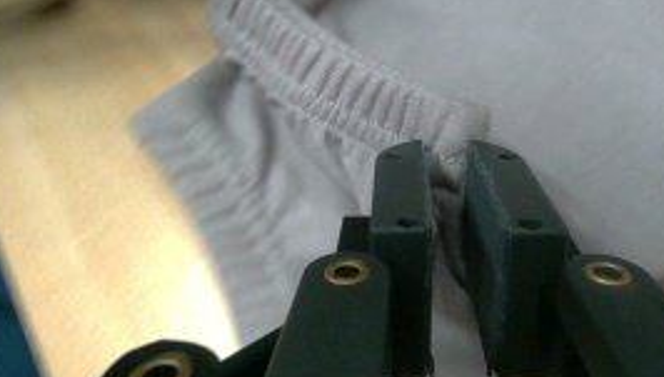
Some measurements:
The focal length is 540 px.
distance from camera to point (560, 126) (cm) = 13
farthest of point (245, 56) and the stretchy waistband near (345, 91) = point (245, 56)
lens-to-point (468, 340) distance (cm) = 10
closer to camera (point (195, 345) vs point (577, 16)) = point (195, 345)
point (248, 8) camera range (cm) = 17
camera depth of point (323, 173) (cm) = 15
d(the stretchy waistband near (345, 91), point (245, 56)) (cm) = 4
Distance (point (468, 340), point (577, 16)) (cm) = 11
